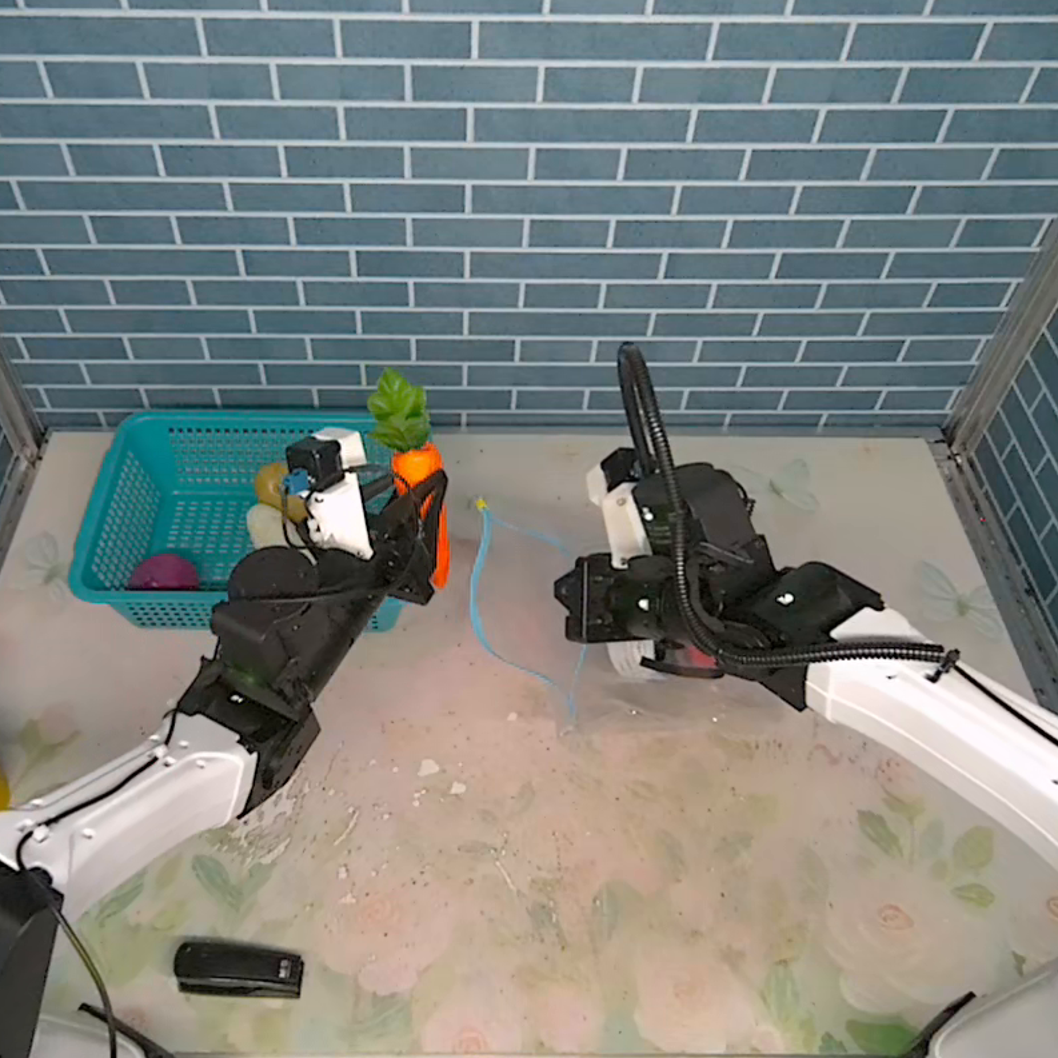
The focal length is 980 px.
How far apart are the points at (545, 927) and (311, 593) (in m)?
0.427
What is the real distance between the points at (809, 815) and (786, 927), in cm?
11.2
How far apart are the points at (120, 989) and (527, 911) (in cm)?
35.0
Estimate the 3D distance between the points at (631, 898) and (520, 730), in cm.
18.8
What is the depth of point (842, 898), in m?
0.878
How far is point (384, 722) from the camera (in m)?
0.976
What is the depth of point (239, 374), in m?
1.200
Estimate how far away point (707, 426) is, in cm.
127.9
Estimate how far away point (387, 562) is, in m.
0.706
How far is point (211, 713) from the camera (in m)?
0.637
